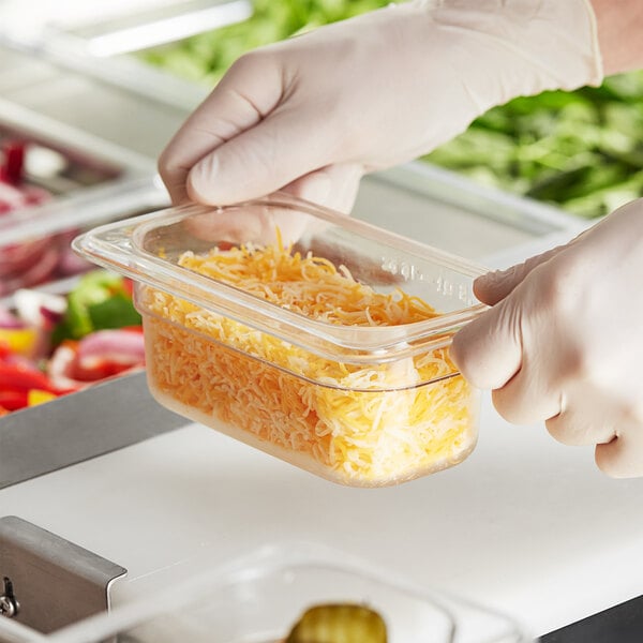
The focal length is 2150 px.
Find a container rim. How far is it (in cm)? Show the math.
Location: (268, 314)
Edge pixels: (75, 240), (464, 324)
Apparent size = sqrt((464 - 75)**2 + (324 - 240)**2) = 398 px
True size ~ 16.9 cm
Distance from the camera = focal length * true size / apparent size = 2150 * 16.9 / 398 = 91.3 cm
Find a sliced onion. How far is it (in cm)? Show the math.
Location: (111, 347)
Edge pixels: (78, 350), (144, 345)
Apparent size = sqrt((144 - 78)**2 + (350 - 345)**2) = 66 px
True size ~ 3.8 cm
Distance from the camera = focal length * true size / apparent size = 2150 * 3.8 / 66 = 123.8 cm
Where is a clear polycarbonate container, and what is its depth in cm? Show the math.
Location: (302, 332)
Edge pixels: (84, 236), (476, 416)
Apparent size = sqrt((476 - 84)**2 + (416 - 236)**2) = 431 px
True size ~ 18.6 cm
Distance from the camera = focal length * true size / apparent size = 2150 * 18.6 / 431 = 92.8 cm
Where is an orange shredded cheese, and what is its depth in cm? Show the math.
Location: (302, 378)
Edge pixels: (138, 301), (473, 443)
Apparent size = sqrt((473 - 138)**2 + (443 - 301)**2) = 364 px
True size ~ 15.5 cm
Distance from the camera = focal length * true size / apparent size = 2150 * 15.5 / 364 = 91.6 cm
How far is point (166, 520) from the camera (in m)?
0.969
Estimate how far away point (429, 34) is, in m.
1.120
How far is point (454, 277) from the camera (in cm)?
96.1
